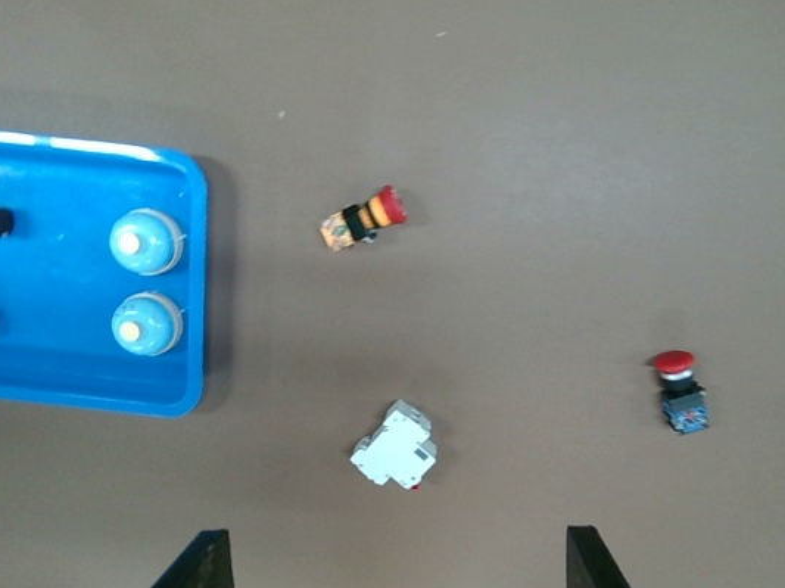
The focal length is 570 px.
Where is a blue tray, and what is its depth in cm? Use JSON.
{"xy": [52, 283], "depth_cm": 58.9}
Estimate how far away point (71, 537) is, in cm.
65.0
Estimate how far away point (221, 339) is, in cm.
59.4
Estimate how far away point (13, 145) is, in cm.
52.7
